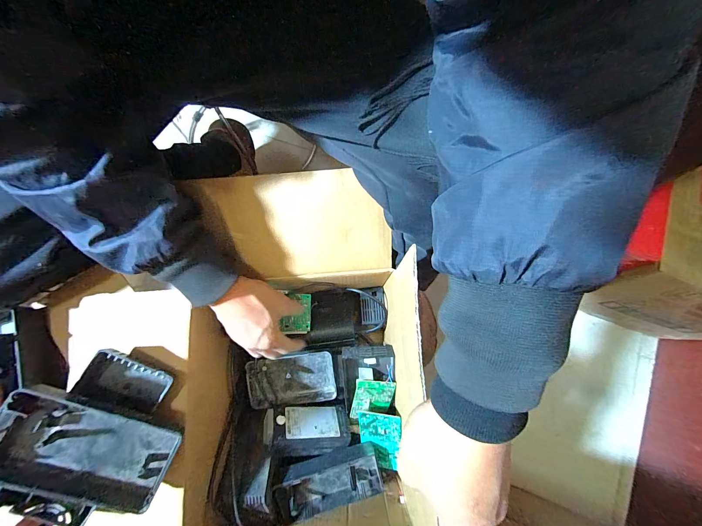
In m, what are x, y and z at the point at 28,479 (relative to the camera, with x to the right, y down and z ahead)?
(-0.321, 0.215, 0.297)

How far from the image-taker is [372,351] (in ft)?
1.58

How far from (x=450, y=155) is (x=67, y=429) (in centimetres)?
45.5

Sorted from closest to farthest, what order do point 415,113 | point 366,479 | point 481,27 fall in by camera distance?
1. point 481,27
2. point 415,113
3. point 366,479

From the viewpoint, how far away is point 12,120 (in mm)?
215

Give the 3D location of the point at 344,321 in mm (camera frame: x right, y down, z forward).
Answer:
(-12, 104, 530)

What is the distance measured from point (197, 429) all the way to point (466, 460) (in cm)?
36.7

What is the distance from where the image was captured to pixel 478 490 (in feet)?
0.60

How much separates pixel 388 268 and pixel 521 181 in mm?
285

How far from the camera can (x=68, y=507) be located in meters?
0.33

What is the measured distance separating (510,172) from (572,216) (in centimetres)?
3.4

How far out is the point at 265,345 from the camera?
0.38 metres

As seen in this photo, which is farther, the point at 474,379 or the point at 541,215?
the point at 474,379

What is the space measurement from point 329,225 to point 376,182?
0.11m

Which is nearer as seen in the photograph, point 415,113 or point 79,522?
point 415,113

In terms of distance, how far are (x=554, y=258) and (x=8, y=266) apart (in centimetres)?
50.3

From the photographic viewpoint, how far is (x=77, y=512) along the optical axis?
326 millimetres

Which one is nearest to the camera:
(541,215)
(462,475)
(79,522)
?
(541,215)

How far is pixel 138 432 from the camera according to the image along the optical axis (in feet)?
1.11

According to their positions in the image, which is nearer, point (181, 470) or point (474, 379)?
point (474, 379)

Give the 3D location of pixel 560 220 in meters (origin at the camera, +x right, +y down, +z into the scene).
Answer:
(0.097, -0.019, 0.138)

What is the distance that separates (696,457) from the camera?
1.777 feet

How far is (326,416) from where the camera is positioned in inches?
19.79
